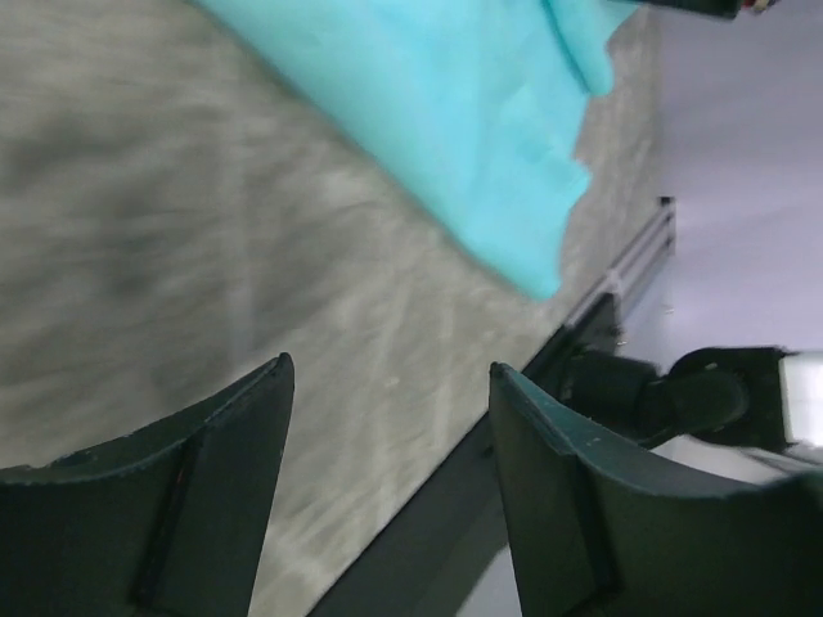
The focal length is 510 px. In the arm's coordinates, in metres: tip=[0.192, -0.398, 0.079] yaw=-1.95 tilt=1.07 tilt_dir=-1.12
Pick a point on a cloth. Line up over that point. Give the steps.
Cloth: at (464, 95)
Where the gripper would land: (258, 337)
Error right in the image ≈ 0.117 m
Error up in the image ≈ 0.107 m
Image right, in the arm's axes = (cos(yaw), sin(yaw)) = (cos(-1.95), sin(-1.95)) = (-0.370, -0.929)
Image up, in the arm's axes = (-sin(yaw), cos(yaw)) = (0.929, -0.370)
Move = error right × image right + error up × image up = 0.117 × (-0.370, -0.929) + 0.107 × (0.929, -0.370) = (0.056, -0.148) m
Target = tip + move = (0.192, -0.398) + (0.056, -0.148) = (0.248, -0.546) m
Distance to move = √(0.056² + (-0.148)²) = 0.158 m
Already lined up (within 0.02 m)? 0.158 ≥ 0.02, so no
